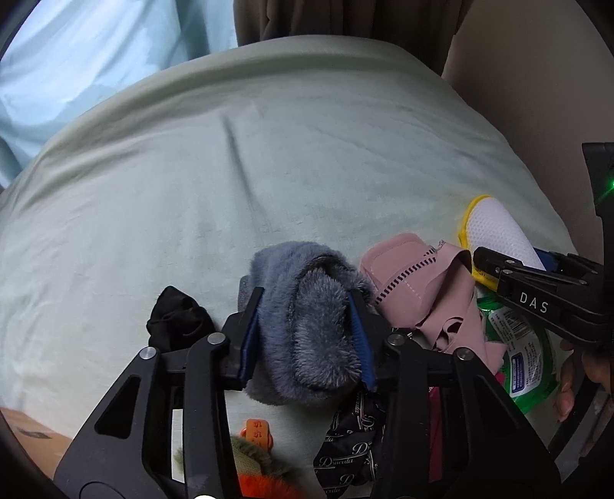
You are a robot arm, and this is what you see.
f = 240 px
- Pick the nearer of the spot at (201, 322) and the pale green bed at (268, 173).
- The spot at (201, 322) is closer.
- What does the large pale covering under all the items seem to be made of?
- Woven fabric
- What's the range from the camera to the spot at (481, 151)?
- The camera is 0.237 meters from the spot at (481, 151).
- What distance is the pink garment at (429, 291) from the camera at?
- Somewhere near 0.125 meters.
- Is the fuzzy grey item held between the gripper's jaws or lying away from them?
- It is between the gripper's two jaws.
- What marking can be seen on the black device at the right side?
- It has the letters "DAS" printed on it in white.
